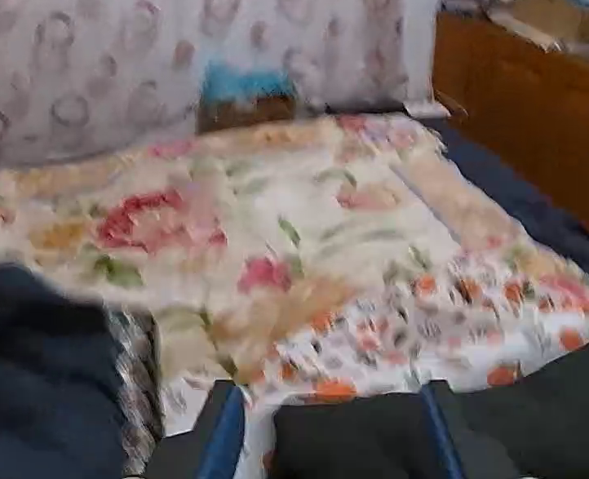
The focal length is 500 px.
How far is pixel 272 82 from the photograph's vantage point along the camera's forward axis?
5.955 ft

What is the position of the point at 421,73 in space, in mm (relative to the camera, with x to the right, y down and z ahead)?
(559, -754, 2142)

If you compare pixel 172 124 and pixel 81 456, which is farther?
pixel 172 124

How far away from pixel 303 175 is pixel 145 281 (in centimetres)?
45.3

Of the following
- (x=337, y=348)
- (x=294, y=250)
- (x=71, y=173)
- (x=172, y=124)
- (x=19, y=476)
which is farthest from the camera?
(x=172, y=124)

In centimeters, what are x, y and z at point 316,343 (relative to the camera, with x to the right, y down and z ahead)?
(2.6, 12.9, 61.5)

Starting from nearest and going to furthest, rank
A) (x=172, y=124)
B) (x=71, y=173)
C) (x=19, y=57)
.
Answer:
(x=71, y=173) < (x=19, y=57) < (x=172, y=124)

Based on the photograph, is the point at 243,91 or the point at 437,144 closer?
the point at 437,144

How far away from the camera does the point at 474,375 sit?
303mm

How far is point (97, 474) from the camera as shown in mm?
148

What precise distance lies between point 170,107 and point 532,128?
1.351 meters

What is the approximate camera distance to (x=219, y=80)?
1822 millimetres

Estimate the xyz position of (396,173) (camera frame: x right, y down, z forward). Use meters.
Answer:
(0.225, -0.149, 1.109)

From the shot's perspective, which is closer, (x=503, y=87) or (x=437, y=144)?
(x=437, y=144)

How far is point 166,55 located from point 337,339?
1502 mm

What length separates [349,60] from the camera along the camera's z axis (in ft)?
6.489

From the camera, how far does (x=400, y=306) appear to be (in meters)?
0.664

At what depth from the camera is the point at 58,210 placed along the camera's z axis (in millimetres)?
971

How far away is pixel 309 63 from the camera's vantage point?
1.936m

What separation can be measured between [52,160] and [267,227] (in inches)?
50.68

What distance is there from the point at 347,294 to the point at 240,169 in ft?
1.569

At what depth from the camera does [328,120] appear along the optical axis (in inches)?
53.37

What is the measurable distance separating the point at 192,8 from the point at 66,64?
19.73 inches
